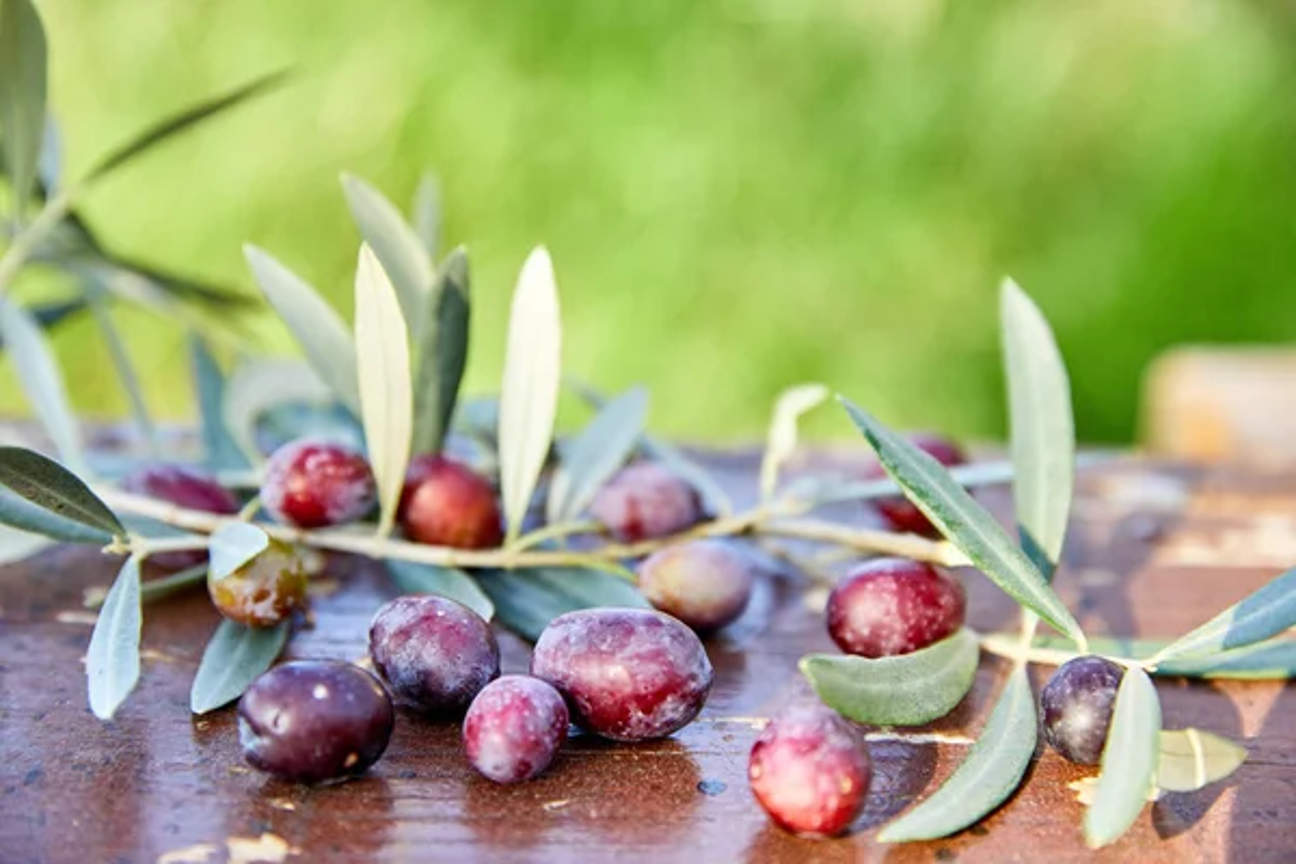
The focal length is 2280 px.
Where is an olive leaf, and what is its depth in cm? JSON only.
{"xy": [1037, 428], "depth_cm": 34.6}
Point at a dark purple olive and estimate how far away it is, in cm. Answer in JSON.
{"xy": [625, 670], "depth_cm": 30.4}
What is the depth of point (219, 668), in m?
0.324
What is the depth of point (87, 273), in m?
0.435
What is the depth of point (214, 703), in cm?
31.7
